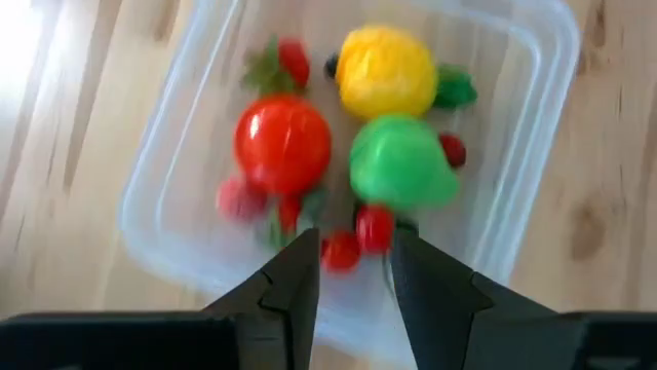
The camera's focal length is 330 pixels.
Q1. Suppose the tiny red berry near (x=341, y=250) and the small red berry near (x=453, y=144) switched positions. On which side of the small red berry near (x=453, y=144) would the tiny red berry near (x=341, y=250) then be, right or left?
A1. Right

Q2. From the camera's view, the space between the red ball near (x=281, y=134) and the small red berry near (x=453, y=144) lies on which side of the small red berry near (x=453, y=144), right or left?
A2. Left

